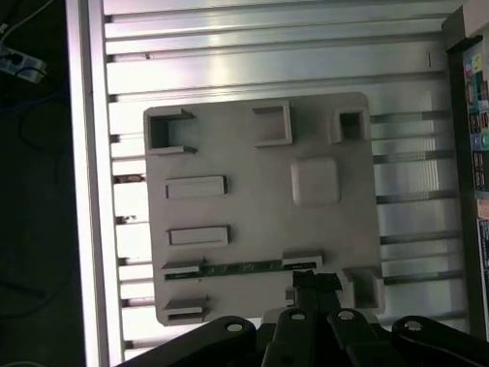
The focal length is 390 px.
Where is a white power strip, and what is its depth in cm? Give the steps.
Position in the image: (7, 65)
Endpoints: (10, 73), (18, 52)
Apparent size = √((18 - 10)² + (73 - 52)²) = 22 px
True size ≈ 7.2 cm
Distance from the camera = focal length · true size / apparent size = 390 · 7.2 / 22 = 127.6 cm
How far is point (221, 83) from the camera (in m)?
0.378
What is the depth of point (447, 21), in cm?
35.8
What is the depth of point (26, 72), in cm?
118.4
